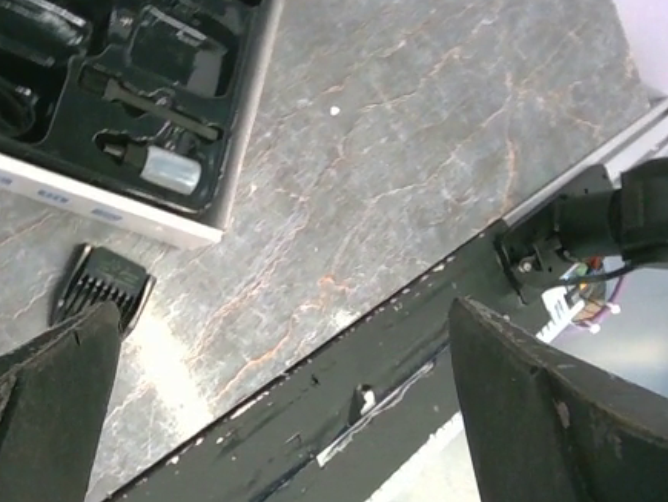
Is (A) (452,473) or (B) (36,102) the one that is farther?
(A) (452,473)

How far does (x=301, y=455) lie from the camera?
16.61 inches

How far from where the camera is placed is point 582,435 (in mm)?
84

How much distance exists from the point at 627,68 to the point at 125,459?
69.8 centimetres

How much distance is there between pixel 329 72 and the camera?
1.527 feet

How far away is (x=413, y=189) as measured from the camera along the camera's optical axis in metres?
0.507

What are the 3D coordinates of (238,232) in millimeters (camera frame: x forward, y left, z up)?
(407, 65, 13)

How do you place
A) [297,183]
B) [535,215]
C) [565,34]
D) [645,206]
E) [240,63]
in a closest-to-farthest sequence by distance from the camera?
[240,63], [297,183], [645,206], [535,215], [565,34]

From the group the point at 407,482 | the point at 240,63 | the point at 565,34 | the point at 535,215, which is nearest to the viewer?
the point at 240,63

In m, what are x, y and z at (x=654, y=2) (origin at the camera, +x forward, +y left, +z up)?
(0.714, -0.372, 0.290)

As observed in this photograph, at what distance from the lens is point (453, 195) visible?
536 mm

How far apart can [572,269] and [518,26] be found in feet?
0.817

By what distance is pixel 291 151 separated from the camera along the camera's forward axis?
43.8cm

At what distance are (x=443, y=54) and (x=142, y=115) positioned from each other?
0.320m

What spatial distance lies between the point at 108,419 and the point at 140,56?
21.1 centimetres

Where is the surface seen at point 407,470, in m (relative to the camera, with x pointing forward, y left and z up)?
(0.475, -0.056, -0.170)

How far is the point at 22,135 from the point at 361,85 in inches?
10.71

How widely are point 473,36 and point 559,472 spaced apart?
0.544 meters

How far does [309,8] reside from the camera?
1.506 feet

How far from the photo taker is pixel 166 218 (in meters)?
0.315

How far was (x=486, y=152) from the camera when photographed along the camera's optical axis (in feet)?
1.861

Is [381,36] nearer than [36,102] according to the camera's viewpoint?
No

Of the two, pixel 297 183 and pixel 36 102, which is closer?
pixel 36 102
